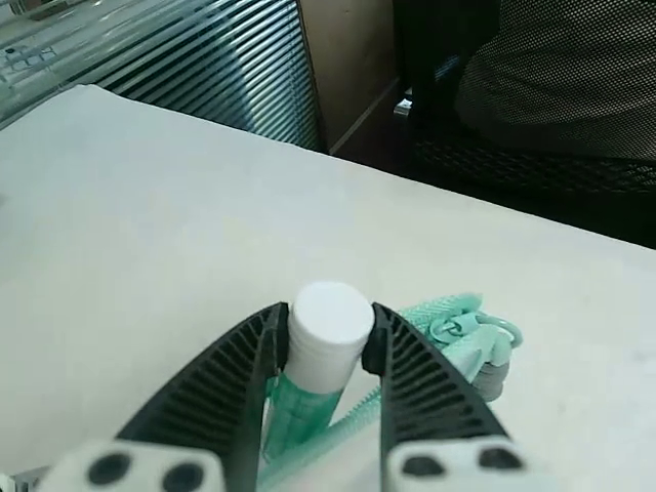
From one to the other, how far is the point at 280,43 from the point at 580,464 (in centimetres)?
101.2

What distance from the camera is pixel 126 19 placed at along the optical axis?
72.7 centimetres

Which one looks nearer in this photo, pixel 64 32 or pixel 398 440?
pixel 398 440

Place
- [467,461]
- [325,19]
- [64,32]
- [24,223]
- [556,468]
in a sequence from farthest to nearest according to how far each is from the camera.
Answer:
[325,19]
[64,32]
[24,223]
[556,468]
[467,461]

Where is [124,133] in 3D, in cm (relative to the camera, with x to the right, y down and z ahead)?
(-25.2, -13.4, 55.1)

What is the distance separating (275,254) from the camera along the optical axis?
16.88 inches

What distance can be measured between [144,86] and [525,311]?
0.696 meters

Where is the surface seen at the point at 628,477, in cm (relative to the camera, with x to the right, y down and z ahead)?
(19.3, 15.2, 30.4)

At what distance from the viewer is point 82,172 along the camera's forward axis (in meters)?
0.509

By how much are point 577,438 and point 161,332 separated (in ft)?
1.056

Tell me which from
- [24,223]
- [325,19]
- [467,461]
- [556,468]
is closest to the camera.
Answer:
[467,461]

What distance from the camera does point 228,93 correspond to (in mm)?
959

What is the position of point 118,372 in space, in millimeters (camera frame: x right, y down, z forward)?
(-169, 98, 359)

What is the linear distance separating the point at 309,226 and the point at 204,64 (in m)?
0.585

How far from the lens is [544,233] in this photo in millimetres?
436

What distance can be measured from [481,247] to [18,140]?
540mm

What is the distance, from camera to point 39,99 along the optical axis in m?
0.621

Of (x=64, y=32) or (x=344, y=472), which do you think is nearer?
(x=344, y=472)

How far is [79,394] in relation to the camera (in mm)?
349

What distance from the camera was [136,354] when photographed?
1.210ft

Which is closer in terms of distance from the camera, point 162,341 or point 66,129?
point 162,341

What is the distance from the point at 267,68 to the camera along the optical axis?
1.044 meters

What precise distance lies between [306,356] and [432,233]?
0.329 m
